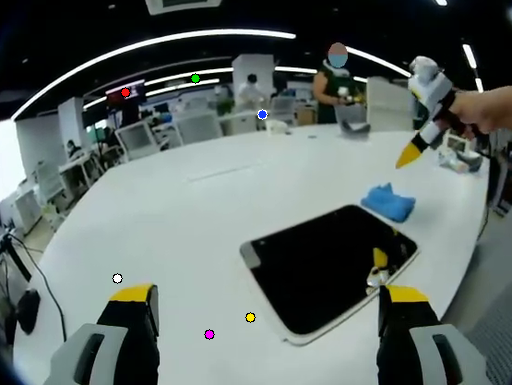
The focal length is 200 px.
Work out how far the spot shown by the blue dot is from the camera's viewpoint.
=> 116.9in.
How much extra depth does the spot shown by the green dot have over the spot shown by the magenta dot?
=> 177.6in.
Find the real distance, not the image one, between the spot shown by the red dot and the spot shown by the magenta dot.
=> 122.0in.
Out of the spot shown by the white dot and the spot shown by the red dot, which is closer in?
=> The spot shown by the white dot.
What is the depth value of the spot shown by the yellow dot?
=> 6.8in.
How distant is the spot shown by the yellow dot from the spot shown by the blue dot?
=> 123.0in.
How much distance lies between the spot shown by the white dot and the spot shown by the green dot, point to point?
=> 226.6in.
